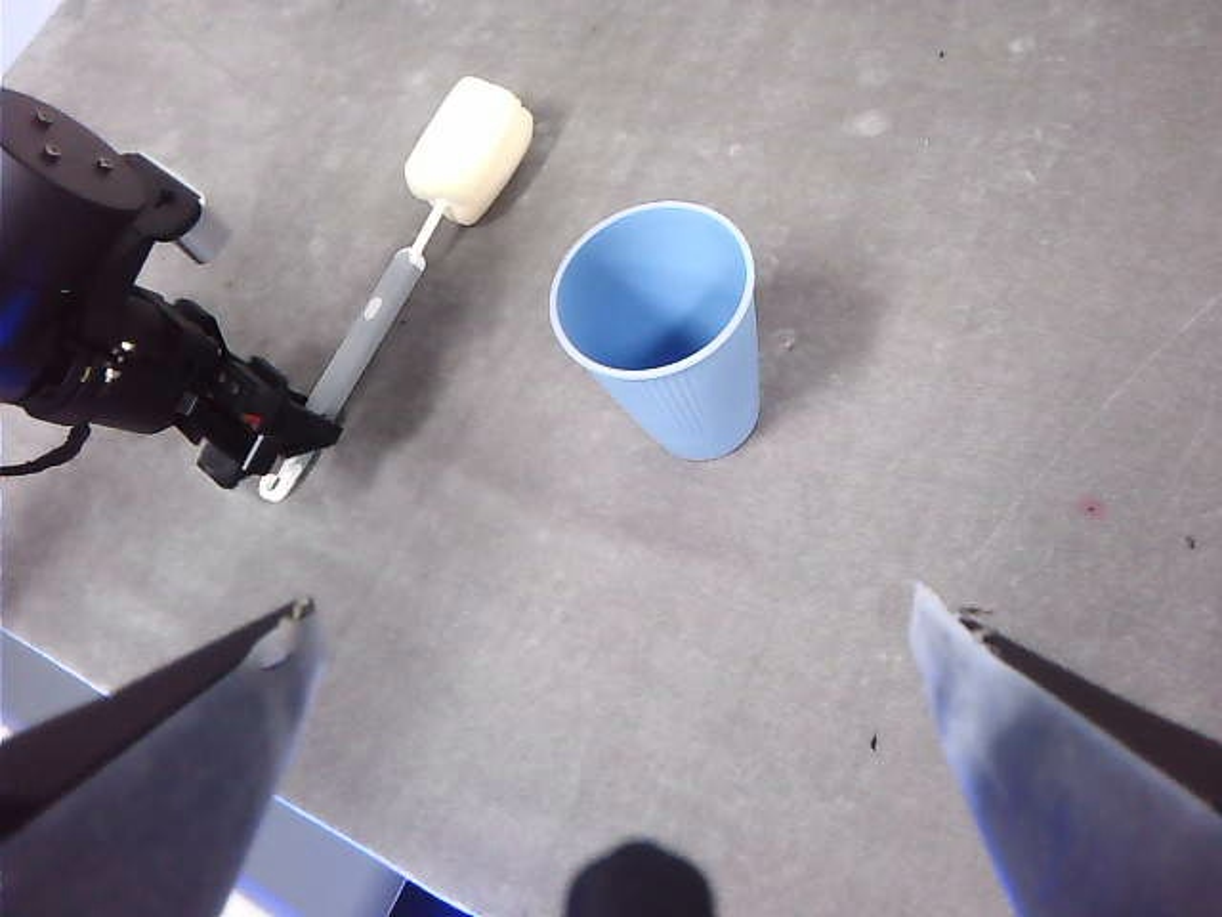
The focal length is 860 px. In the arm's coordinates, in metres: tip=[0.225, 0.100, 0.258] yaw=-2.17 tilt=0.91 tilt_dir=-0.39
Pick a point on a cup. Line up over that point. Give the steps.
Cup: pixel (659, 325)
Where the gripper would land: (776, 819)
Gap right in the image ~ -0.034 m
Gap up in the image ~ 0.213 m
Image right, in the arm's axes = (cos(yaw), sin(yaw)) = (cos(-2.17), sin(-2.17)) = (-0.564, -0.826)
Image up, in the arm's axes = (-sin(yaw), cos(yaw)) = (0.826, -0.564)
Move = gap right * image right + gap up * image up = -0.034 * (-0.564, -0.826) + 0.213 * (0.826, -0.564) = (0.195, -0.092) m
New position = tip + move = (0.225, 0.100) + (0.195, -0.092) = (0.420, 0.008) m
Length of the move = sqrt(0.195**2 + (-0.092)**2) = 0.216 m
Lined up to begin with (within 0.02 m)? 0.216 >= 0.02, so no
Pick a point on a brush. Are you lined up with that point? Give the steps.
Brush: pixel (373, 325)
Where the gripper would land: (776, 819)
Gap right in the image ~ -0.212 m
Gap up in the image ~ 0.268 m
Image right, in the arm's axes = (cos(yaw), sin(yaw)) = (cos(-2.17), sin(-2.17)) = (-0.564, -0.826)
Image up, in the arm's axes = (-sin(yaw), cos(yaw)) = (0.826, -0.564)
Move = gap right * image right + gap up * image up = -0.212 * (-0.564, -0.826) + 0.268 * (0.826, -0.564) = (0.341, 0.024) m
New position = tip + move = (0.225, 0.100) + (0.341, 0.024) = (0.566, 0.124) m
Length of the move = sqrt(0.341**2 + 0.024**2) = 0.342 m
Lined up (within 0.02 m)? 0.342 >= 0.02, so no
